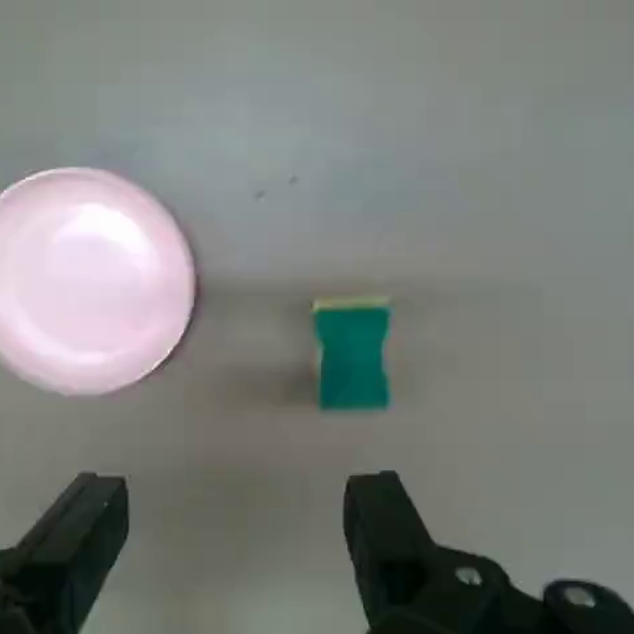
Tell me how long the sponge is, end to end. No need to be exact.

10 centimetres

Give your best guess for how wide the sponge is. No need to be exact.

6 centimetres

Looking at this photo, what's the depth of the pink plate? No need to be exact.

47 centimetres

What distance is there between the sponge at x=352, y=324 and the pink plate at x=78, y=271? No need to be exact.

25 centimetres

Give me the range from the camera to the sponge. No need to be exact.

46 centimetres

